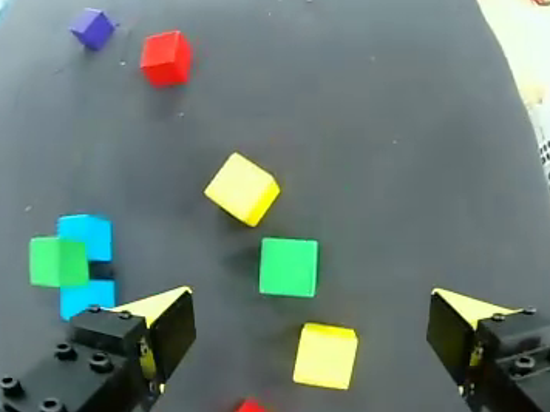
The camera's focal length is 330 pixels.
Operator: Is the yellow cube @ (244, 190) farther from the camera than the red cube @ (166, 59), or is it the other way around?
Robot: red cube
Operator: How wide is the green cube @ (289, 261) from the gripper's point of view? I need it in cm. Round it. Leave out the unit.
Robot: 3
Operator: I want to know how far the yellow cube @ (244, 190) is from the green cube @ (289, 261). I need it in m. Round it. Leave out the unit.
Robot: 0.05
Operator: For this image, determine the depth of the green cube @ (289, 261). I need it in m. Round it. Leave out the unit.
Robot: 0.17
